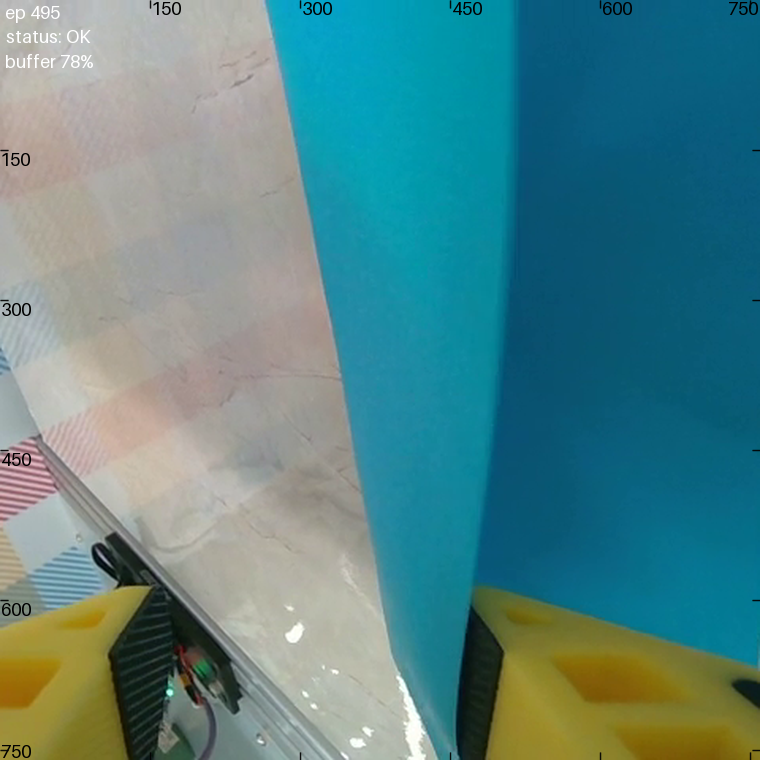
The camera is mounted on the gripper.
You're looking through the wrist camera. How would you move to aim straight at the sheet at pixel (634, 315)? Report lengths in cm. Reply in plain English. Depth aside, aligning with the sheet at pixel (634, 315) needs a move of 5.3 cm right and 3.9 cm up.
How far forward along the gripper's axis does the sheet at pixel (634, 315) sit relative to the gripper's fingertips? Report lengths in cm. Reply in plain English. To be level with the sheet at pixel (634, 315), the gripper must still advance 2.5 cm.
